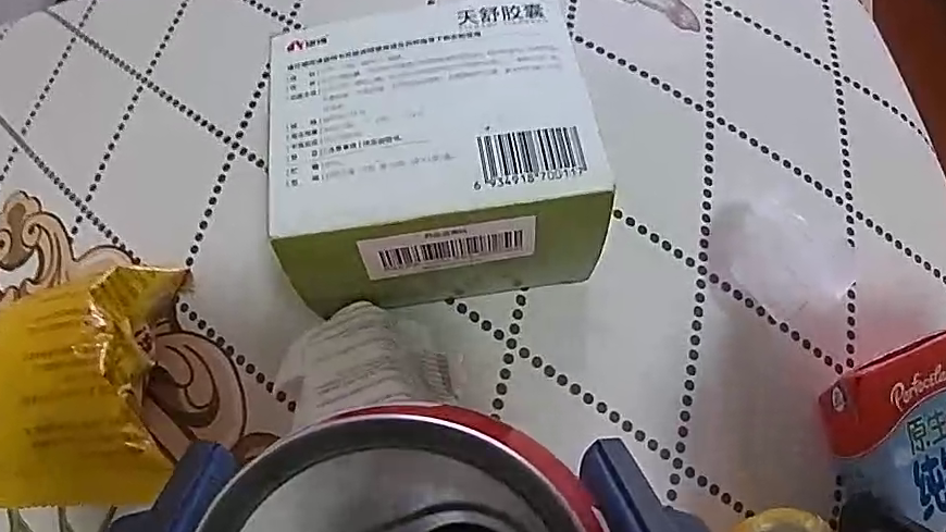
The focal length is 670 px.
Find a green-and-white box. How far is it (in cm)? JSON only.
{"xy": [437, 166], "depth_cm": 15.8}
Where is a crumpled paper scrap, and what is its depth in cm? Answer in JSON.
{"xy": [366, 353], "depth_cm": 18.0}
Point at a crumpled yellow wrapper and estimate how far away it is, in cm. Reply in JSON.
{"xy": [51, 406], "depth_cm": 16.6}
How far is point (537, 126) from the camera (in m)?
0.158
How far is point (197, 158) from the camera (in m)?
0.243
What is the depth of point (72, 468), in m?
0.166
